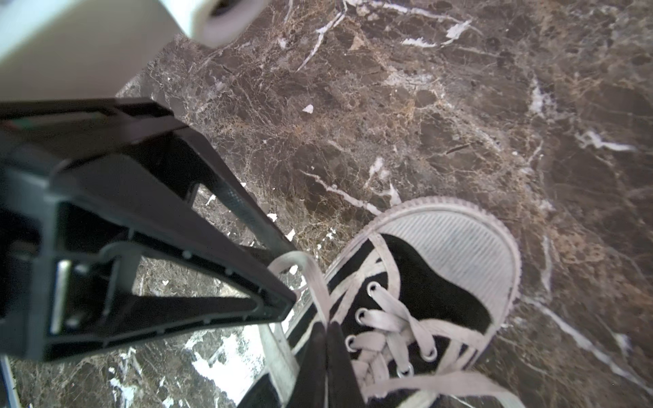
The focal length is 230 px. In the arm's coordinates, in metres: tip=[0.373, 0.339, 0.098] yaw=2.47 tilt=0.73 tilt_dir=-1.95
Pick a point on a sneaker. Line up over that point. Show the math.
Sneaker: pixel (418, 293)
Where the gripper would land: (341, 313)
Gap right in the picture ≈ 0.044 m
Gap up in the picture ≈ 0.011 m
Picture right, in the arm's axes = (cos(yaw), sin(yaw)) = (cos(2.47), sin(2.47)) = (-0.783, 0.622)
Picture up, in the arm's axes = (-sin(yaw), cos(yaw)) = (-0.622, -0.783)
Move = gap right * picture right + gap up * picture up = 0.044 * (-0.783, 0.622) + 0.011 * (-0.622, -0.783) = (-0.041, 0.019) m
Goal = tip + move = (0.373, 0.339) + (-0.041, 0.019) = (0.332, 0.358) m
Length of the move = sqrt((-0.041)^2 + 0.019^2) = 0.045 m
Lined up already (within 0.02 m)? 0.045 >= 0.02, so no
